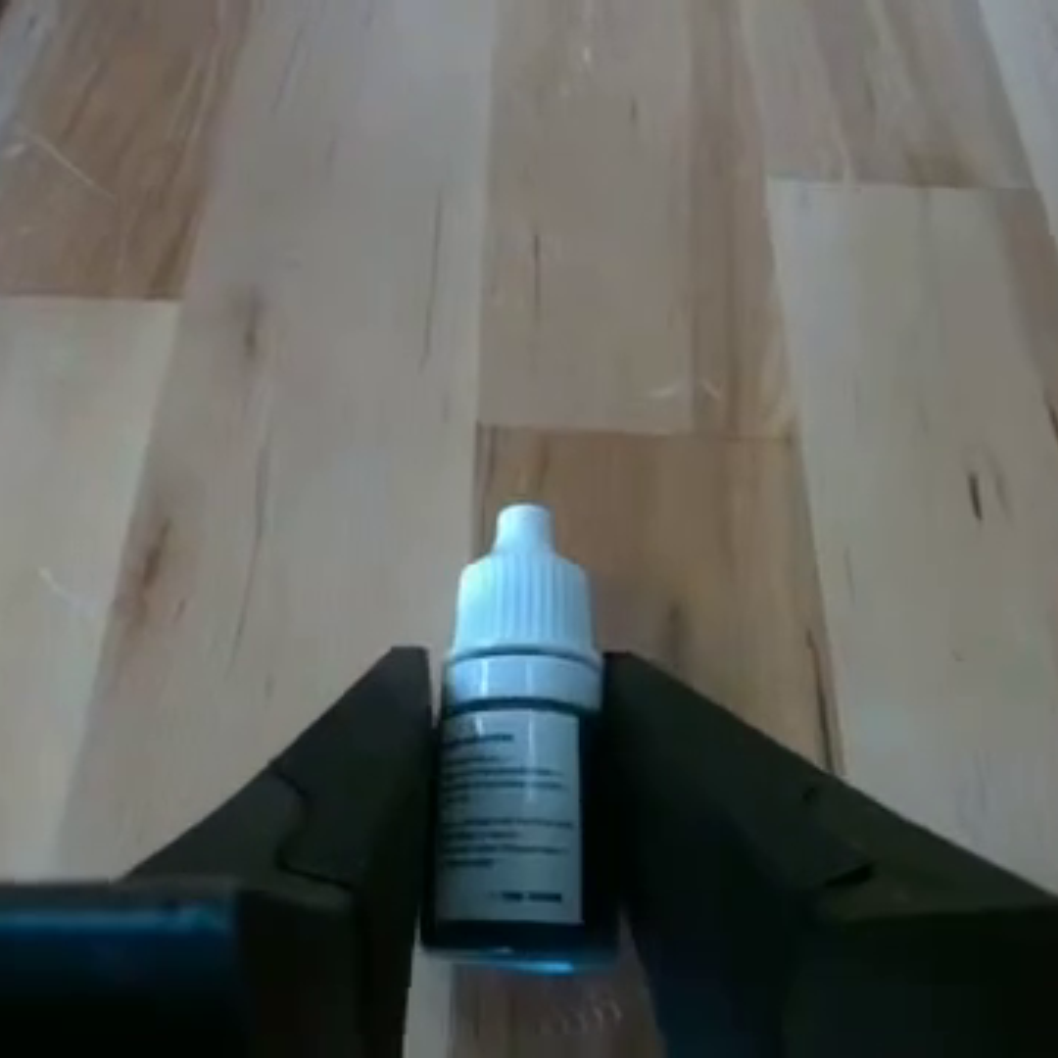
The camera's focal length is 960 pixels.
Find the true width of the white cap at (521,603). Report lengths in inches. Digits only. 0.5
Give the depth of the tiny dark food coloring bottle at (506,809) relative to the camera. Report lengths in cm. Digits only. 8.9
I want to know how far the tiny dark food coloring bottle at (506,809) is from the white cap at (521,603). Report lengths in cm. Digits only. 2.1
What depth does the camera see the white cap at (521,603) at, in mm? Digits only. 99
